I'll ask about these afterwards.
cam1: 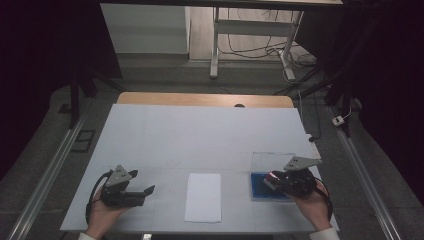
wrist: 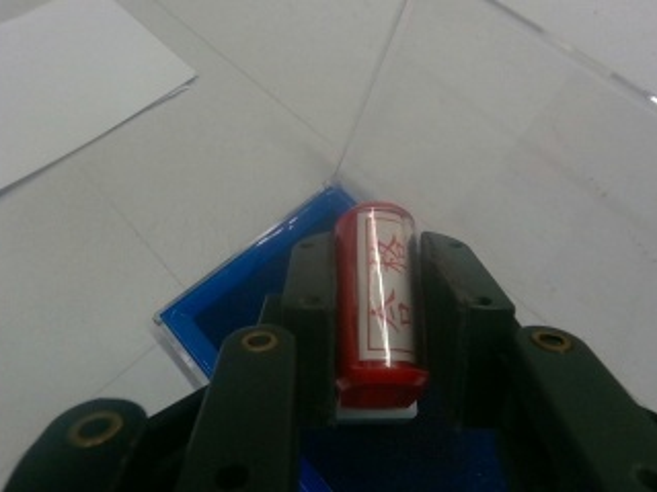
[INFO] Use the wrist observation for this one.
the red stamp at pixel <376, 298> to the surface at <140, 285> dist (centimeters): 12.0
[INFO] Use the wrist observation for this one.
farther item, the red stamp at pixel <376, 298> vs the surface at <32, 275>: surface at <32, 275>
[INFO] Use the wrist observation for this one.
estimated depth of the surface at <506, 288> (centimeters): 17.8
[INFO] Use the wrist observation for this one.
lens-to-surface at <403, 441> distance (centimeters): 13.8
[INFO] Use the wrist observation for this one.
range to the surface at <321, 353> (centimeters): 7.6
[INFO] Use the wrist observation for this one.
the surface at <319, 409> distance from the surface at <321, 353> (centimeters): 1.0
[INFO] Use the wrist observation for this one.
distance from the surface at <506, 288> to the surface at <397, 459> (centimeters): 8.2
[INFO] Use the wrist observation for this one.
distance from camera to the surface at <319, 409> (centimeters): 7.8
